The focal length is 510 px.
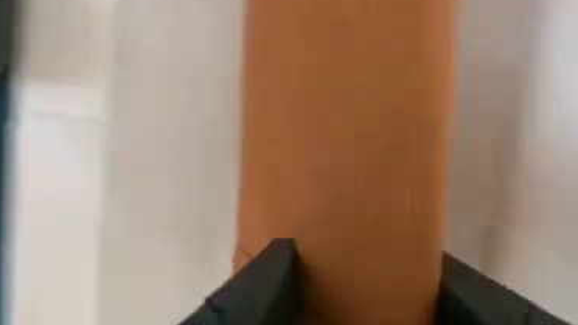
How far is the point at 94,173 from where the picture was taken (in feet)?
0.623

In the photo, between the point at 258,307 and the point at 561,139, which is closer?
the point at 258,307

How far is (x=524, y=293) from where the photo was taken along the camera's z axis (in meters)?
0.139

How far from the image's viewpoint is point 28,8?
7.65 inches

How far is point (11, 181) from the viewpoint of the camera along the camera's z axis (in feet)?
0.671

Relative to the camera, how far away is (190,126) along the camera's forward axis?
0.569ft

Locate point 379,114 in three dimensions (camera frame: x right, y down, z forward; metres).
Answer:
(0.016, -0.008, 0.087)

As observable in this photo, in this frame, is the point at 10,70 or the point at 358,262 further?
the point at 10,70

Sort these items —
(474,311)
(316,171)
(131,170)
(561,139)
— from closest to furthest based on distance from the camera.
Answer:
(474,311), (316,171), (561,139), (131,170)

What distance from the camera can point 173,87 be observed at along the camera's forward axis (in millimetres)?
174

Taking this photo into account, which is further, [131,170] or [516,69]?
[131,170]

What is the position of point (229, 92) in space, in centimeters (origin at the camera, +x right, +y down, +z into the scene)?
(-1.9, -2.3, 16.7)

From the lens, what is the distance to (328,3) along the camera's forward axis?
9.1 centimetres

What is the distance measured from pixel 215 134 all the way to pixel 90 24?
64 mm

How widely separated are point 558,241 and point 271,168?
0.283 feet

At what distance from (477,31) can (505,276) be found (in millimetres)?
69

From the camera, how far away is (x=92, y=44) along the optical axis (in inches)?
7.29

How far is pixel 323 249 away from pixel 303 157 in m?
0.017

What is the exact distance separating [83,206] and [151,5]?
0.079m

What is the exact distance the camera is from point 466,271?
0.285 ft

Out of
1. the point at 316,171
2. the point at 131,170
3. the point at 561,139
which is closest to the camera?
the point at 316,171

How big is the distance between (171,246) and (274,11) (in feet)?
0.350

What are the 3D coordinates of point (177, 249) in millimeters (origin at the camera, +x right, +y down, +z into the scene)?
(-39, 31, 179)
